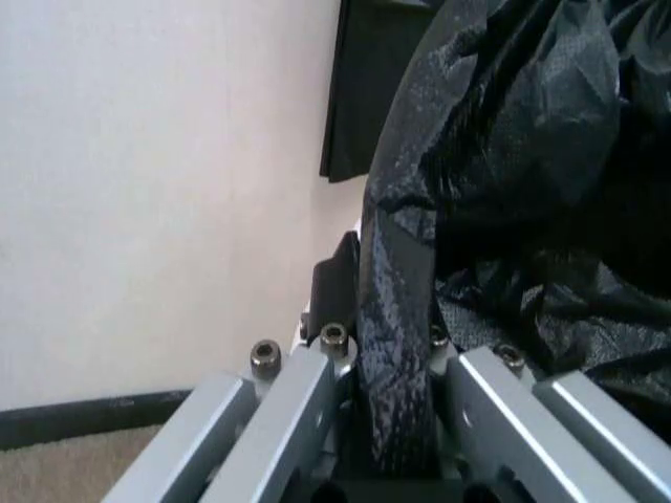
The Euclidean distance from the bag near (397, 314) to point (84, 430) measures fifty-eight centimetres.
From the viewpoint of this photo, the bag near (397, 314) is nine centimetres away.
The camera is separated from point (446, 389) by nine centimetres.
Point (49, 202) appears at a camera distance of thirty-three centimetres.
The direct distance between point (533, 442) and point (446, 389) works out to three centimetres.
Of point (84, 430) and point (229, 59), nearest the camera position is point (229, 59).
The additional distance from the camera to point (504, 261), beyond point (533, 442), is nine centimetres.
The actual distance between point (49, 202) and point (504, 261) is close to forty-one centimetres.
